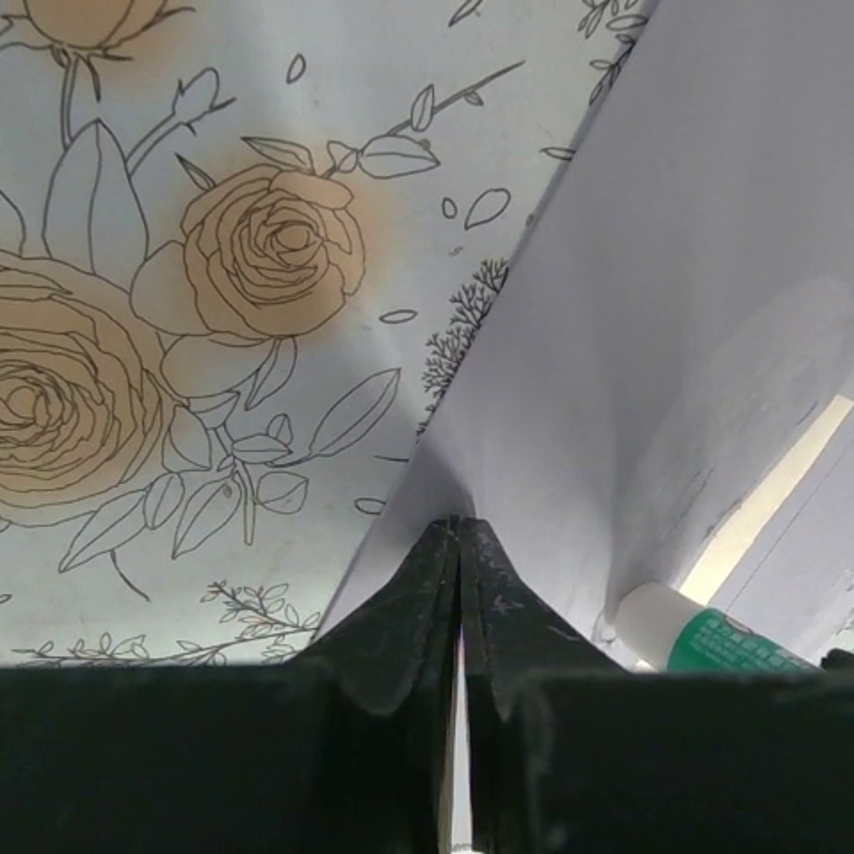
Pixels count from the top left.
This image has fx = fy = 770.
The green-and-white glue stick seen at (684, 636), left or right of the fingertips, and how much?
Right by 4.7 cm.
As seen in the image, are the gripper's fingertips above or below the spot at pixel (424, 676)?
Above.
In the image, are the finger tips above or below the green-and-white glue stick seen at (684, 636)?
Above.
